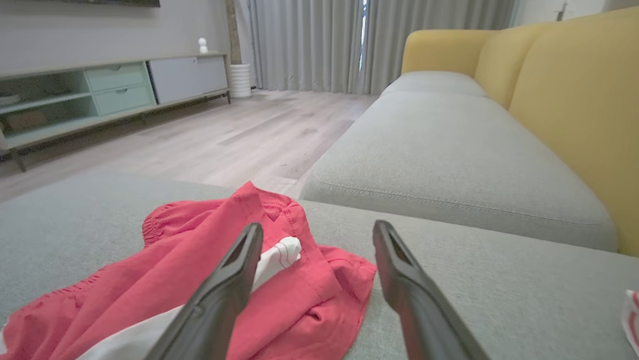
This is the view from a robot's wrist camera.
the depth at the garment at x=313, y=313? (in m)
0.177 meters.
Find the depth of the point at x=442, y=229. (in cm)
33.3 centimeters.
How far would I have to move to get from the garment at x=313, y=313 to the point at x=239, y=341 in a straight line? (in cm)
5.0 centimeters.
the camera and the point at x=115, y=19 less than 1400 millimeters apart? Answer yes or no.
No.
